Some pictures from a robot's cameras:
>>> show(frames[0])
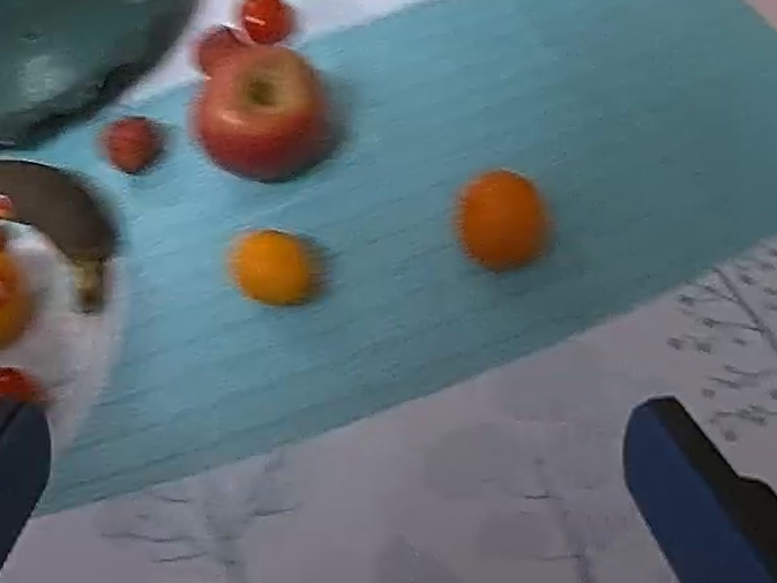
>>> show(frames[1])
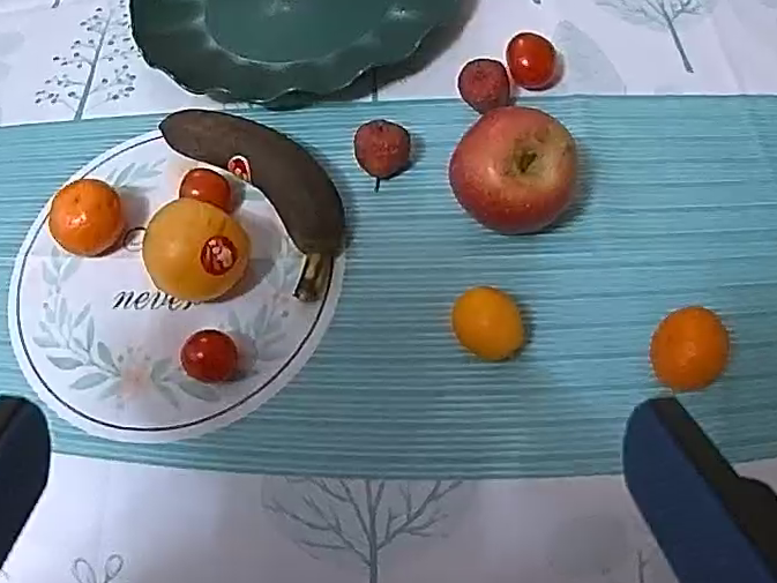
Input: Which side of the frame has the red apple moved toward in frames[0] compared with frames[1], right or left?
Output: Left.
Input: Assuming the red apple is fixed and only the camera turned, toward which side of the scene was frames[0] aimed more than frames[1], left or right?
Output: Right.
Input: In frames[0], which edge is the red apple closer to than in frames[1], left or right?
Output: Left.
